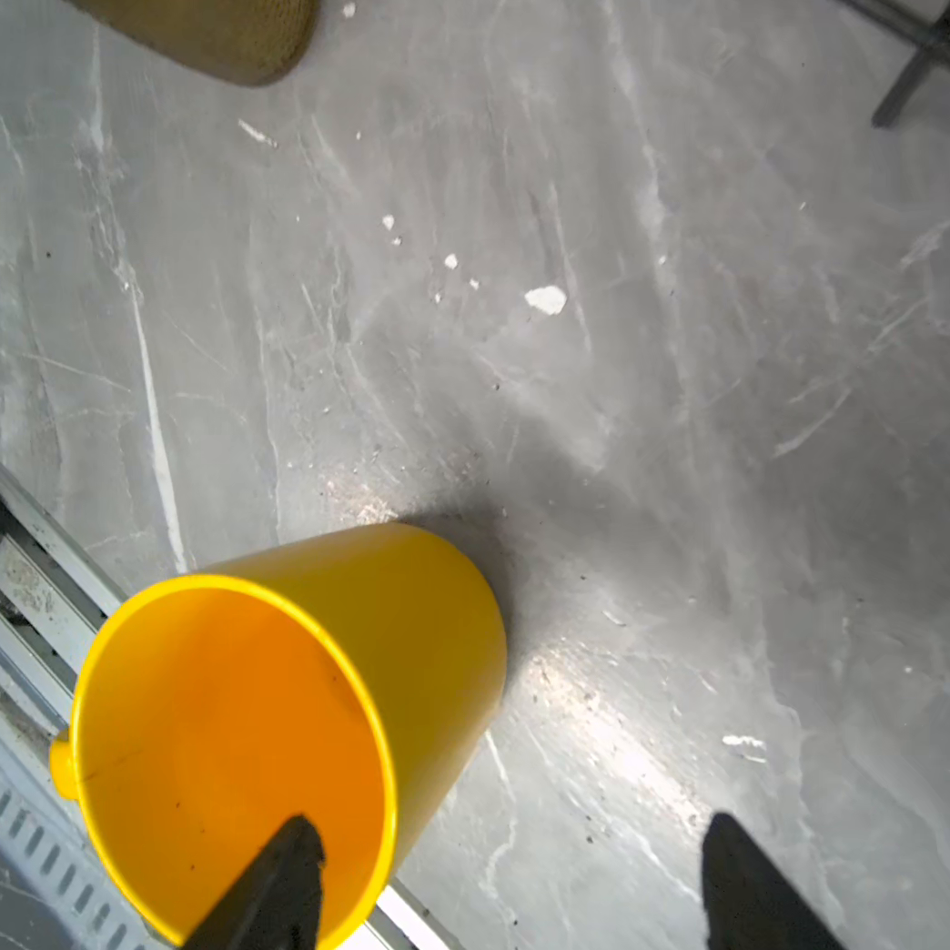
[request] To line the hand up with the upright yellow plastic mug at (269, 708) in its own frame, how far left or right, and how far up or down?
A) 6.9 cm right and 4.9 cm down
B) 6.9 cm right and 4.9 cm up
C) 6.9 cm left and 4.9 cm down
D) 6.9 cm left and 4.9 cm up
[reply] C
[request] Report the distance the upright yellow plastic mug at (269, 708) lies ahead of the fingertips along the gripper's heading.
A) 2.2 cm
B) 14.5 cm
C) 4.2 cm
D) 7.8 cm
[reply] D
